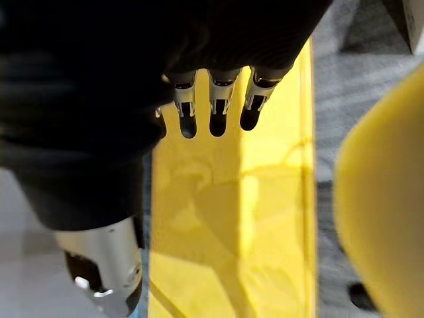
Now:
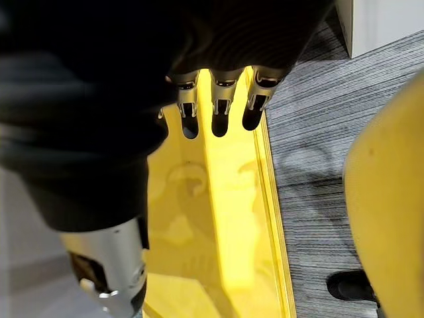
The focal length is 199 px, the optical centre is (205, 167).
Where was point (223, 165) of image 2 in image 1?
[262, 152]
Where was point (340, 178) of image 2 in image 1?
hidden
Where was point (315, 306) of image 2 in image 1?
[332, 313]
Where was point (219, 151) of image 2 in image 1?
[259, 137]
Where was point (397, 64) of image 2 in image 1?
out of view
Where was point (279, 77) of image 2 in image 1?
on the gripper
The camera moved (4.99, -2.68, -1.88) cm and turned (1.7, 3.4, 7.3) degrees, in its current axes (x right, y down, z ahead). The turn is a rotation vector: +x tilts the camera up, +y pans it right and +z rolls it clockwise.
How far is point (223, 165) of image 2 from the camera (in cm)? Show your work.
Same point in image 1: (262, 152)
Lens distortion: small
With the camera's turn undone = (262, 152) rotated by (-1.7, -3.4, -7.3) degrees = (247, 152)
Disparity in x = 247 − 223 = 24 px
Pixels from centre = 247 − 205 = 42 px
Depth = (focal length × move right − pixels from centre × move ahead) / disparity = (199 × 4.99 − 42 × (-1.88)) / 24 = (993.01 − (-78.96)) / 24 = 1071.97 / 24 = 44.7 cm
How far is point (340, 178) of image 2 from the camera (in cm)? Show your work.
Same point in image 1: hidden, so can't triangulate
Estimated depth ≈ 51.6 cm
